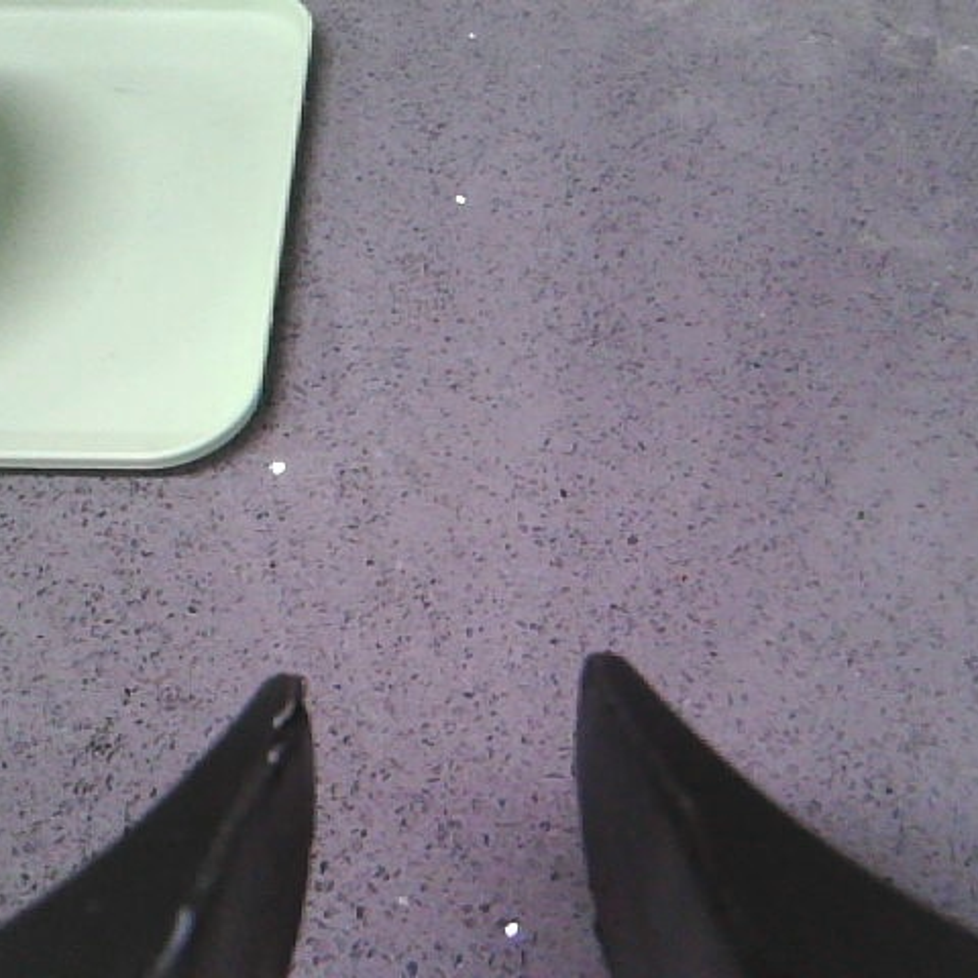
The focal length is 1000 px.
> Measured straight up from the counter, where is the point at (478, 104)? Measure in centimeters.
0.0
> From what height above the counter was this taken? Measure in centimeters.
27.4
